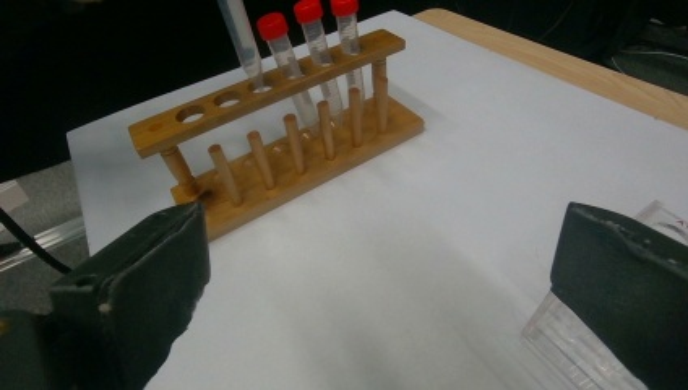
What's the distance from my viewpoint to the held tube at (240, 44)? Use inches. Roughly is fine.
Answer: The depth is 10 in.
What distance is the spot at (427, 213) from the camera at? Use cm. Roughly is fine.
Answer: I'd say 29 cm.
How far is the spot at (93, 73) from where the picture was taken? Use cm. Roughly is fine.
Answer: That's 94 cm.
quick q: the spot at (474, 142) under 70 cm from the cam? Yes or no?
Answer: yes
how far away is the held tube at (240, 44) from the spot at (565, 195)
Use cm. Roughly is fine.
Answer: About 28 cm apart.
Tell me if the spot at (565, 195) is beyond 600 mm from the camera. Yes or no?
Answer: no
